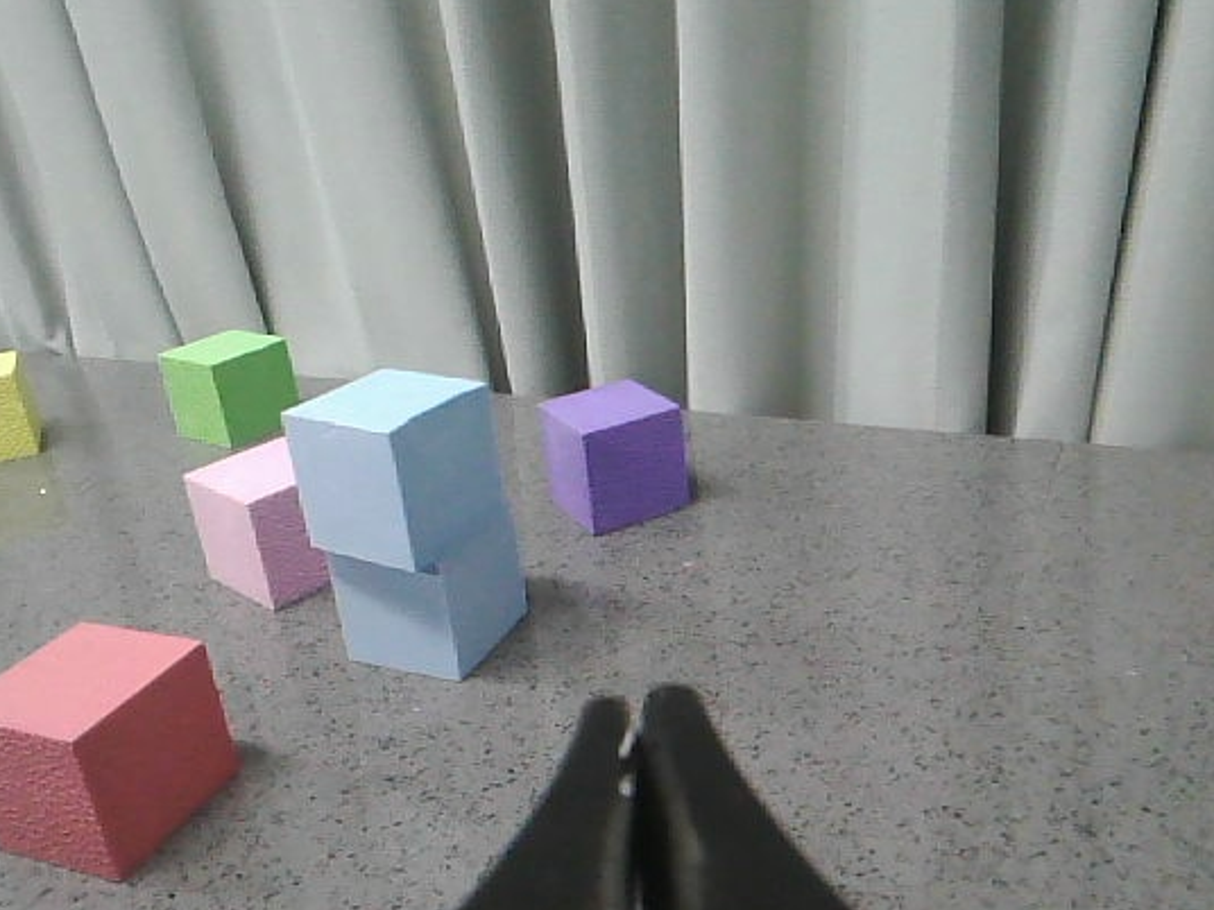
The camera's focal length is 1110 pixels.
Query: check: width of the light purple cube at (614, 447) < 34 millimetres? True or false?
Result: False
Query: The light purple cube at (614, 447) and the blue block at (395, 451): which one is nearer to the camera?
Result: Going with the blue block.
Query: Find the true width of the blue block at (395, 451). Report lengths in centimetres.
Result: Just about 8.3 centimetres.
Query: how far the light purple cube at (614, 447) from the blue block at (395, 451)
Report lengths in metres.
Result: It's about 0.176 metres.
